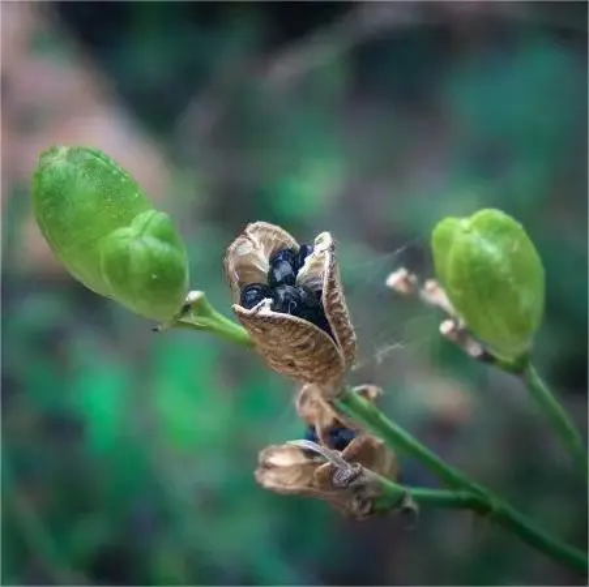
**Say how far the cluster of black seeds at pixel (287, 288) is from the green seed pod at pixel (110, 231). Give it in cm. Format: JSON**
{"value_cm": 2.4}

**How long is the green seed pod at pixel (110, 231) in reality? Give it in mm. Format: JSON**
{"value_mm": 26}

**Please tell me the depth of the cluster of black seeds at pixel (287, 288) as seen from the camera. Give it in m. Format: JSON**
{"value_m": 0.239}

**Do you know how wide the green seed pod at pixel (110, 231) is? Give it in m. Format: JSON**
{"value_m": 0.013}

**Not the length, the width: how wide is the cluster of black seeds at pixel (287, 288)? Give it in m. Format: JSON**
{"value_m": 0.011}

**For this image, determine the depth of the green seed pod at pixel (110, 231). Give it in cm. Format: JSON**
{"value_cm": 24.0}

